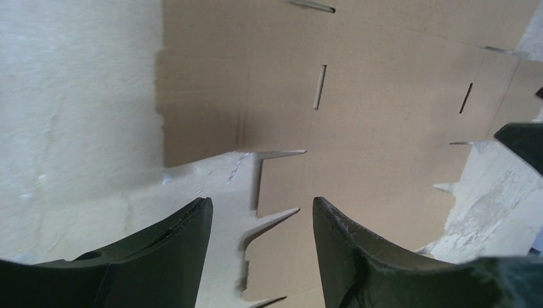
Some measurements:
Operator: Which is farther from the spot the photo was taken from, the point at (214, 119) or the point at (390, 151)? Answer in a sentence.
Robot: Of the point at (214, 119) and the point at (390, 151), the one with the larger depth is the point at (390, 151).
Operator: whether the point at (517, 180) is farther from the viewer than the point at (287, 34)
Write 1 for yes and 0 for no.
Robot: 1
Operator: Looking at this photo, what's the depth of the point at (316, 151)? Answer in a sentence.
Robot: Relative to the camera, the point at (316, 151) sits at a depth of 8.1 in.
